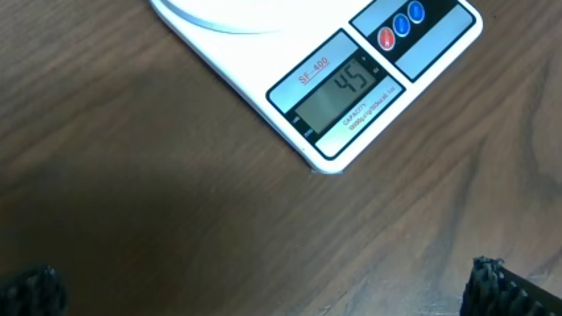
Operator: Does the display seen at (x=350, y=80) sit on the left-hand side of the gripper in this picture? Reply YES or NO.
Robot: NO
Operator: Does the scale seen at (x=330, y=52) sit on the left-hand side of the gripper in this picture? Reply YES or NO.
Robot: NO
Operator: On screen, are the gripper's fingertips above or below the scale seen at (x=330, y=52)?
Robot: below
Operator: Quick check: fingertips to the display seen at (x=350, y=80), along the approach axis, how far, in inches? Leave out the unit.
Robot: 6.8
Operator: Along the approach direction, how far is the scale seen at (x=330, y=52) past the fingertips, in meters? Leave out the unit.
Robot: 0.185
